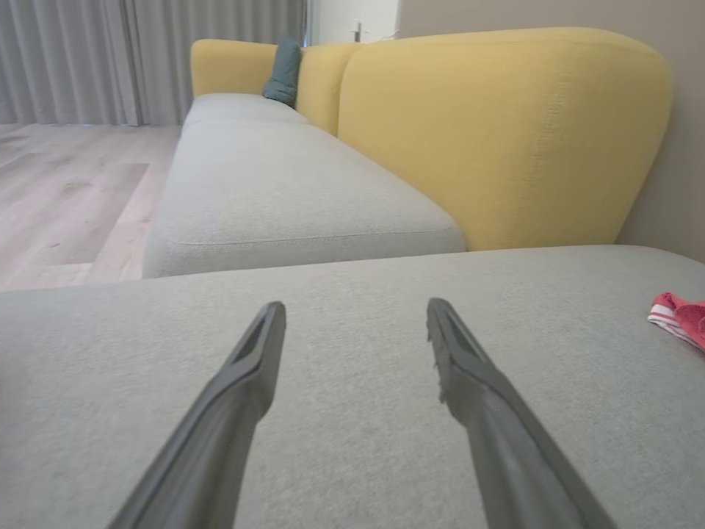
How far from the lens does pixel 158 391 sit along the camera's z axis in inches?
8.99

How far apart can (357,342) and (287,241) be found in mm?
315

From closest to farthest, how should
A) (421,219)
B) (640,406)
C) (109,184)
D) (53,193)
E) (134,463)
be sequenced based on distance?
(134,463), (640,406), (421,219), (53,193), (109,184)

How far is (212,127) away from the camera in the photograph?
1.25 meters

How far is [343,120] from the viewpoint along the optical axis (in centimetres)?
147.1

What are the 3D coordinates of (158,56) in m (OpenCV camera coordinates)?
(-1.638, -1.753, 3.032)

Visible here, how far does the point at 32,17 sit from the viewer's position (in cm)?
264.2

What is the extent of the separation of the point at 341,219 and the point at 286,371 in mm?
397

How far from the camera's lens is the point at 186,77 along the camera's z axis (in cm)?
316.5

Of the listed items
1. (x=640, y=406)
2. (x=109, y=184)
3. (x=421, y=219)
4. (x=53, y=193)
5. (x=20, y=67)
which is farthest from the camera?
(x=20, y=67)

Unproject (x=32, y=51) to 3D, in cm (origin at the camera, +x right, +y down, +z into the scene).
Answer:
(-250.2, -167.0, 272.9)

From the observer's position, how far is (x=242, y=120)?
1389 mm

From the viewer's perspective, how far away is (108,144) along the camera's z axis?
2.46m

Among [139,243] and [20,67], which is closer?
[139,243]

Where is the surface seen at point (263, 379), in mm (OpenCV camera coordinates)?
(-20, 26, 79)

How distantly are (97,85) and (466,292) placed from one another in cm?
371.0

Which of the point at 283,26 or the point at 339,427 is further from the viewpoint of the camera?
the point at 283,26

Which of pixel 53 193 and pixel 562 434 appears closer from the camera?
pixel 562 434

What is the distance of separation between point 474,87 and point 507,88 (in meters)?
0.10

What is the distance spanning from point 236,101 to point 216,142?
119.4 centimetres

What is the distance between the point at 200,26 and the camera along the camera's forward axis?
3039 mm

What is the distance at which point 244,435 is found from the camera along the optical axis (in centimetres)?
7.1

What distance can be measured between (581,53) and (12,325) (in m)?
0.78
